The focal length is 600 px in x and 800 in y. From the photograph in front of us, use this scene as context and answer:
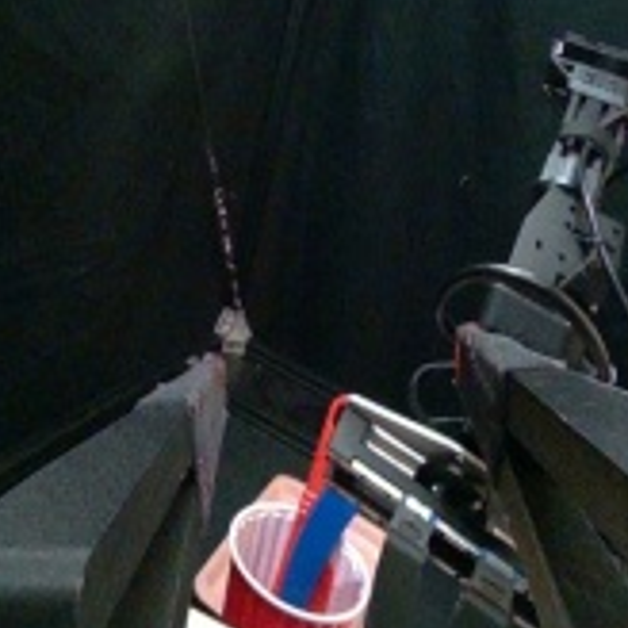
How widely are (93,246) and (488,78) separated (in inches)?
24.48

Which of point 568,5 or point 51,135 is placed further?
point 568,5

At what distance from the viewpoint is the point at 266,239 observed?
1.071 meters

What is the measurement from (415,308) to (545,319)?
2.125 ft

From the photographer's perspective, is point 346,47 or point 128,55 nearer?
point 128,55

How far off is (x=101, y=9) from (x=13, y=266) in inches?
8.87

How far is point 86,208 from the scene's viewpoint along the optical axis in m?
0.698

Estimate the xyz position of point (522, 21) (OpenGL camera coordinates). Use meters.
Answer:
(0.327, 0.344, -0.907)

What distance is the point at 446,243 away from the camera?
981mm

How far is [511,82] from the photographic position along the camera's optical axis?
92.2 cm

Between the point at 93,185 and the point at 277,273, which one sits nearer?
the point at 93,185

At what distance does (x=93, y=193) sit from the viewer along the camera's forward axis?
2.309 feet

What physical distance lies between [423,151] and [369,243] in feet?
0.480

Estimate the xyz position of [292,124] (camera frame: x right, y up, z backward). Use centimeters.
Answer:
(-3.7, 24.8, -103.3)

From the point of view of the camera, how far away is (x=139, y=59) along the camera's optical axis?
71.1cm

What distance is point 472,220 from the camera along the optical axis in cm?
96.4

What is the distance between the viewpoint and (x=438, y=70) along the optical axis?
0.953 metres

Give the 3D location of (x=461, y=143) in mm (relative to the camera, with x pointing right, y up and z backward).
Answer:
(239, 207, -955)

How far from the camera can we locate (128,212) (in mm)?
768

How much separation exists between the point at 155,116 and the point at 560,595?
747 millimetres

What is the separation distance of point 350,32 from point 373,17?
0.043 metres
